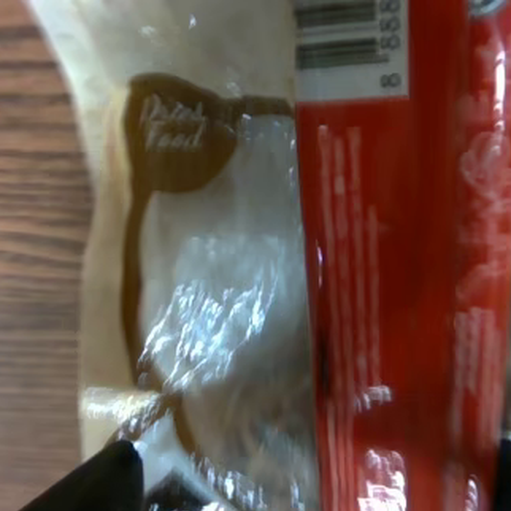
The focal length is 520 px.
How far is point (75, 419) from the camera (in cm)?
14.1
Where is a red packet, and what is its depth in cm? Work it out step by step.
Location: (410, 216)
Endpoints: (310, 285), (510, 285)
Size in pixels = 510 - 310 = 200 px
Real size ~ 2.7 cm
Depth = focal length * real size / size in pixels = 520 * 2.7 / 200 = 7.0 cm
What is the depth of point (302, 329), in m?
0.093
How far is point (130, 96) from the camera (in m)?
0.093
